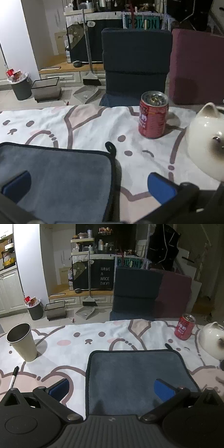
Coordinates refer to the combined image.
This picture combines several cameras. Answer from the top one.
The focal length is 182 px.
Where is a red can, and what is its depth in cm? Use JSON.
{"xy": [153, 118], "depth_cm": 35.6}
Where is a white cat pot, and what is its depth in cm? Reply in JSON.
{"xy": [222, 149], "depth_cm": 25.4}
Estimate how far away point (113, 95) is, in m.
1.107
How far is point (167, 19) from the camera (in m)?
1.341
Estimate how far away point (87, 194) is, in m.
0.305
